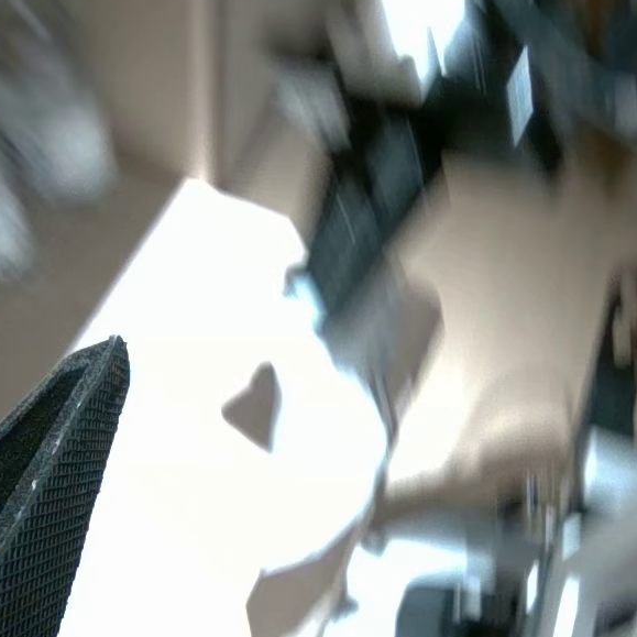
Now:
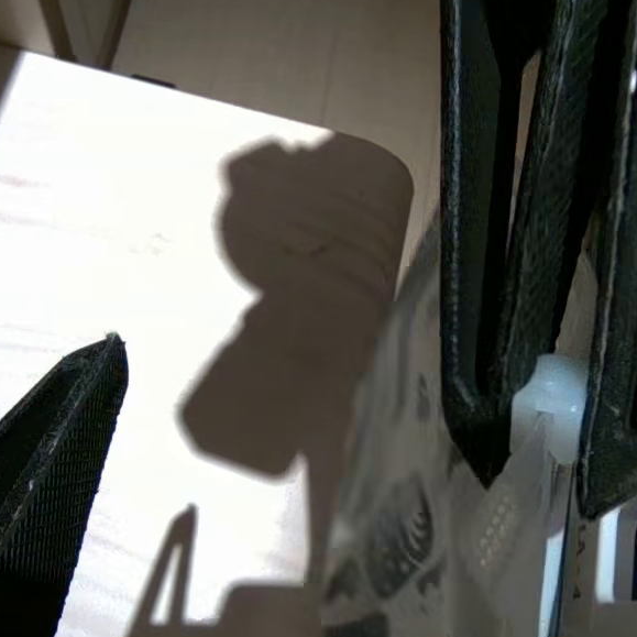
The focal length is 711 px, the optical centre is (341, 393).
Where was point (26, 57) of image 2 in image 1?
[187, 181]
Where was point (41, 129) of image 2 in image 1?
[189, 229]
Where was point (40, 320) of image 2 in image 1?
[167, 351]
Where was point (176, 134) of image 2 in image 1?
[278, 244]
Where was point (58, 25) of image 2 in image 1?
[212, 166]
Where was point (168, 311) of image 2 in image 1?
[254, 358]
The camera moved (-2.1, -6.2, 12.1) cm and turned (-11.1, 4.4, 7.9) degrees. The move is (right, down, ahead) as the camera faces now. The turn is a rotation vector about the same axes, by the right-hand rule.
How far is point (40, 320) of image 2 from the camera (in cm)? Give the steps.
Same point in image 1: (167, 351)
Lens distortion: small
Corrected for the turn = (167, 351) rotated by (11.1, -4.4, -7.9) degrees = (88, 237)
Parallax in y = 237 − 320 = -83 px
Pixels from centre = 237 − 393 = -156 px
Depth = (focal length × move down − pixels from centre × move ahead) / parallax = (711 × (-6.2) − (-156) × 12.1) / (-83) = (-4408.2 − (-1887.6)) / (-83) = -2520.6 / (-83) = 30.4 cm
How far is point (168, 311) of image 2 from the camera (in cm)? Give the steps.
Same point in image 1: (254, 358)
Lens distortion: small
Corrected for the turn = (254, 358) rotated by (11.1, -4.4, -7.9) degrees = (181, 233)
Parallax in y = 233 − 311 = -78 px
Pixels from centre = 233 − 393 = -160 px
Depth = (focal length × move down − pixels from centre × move ahead) / parallax = (711 × (-6.2) − (-160) × 12.1) / (-78) = (-4408.2 − (-1936)) / (-78) = -2472.2 / (-78) = 31.7 cm
